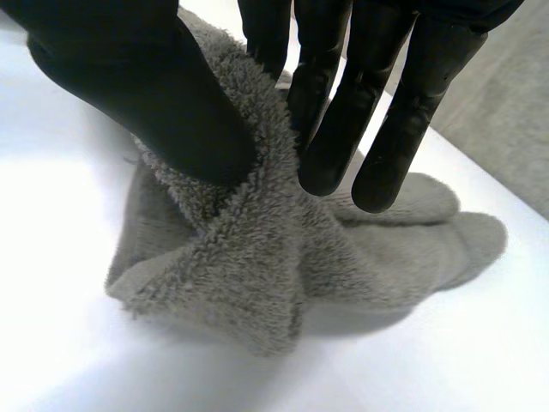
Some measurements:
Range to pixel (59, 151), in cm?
25.8 cm or so.
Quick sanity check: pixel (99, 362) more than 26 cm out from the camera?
No.
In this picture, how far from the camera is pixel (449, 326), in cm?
Pixel (449, 326) sits about 25.1 cm away.
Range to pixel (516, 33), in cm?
I'd say 53.3 cm.
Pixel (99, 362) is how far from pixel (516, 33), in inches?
About 27.4 in.
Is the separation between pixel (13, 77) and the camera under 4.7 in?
No.
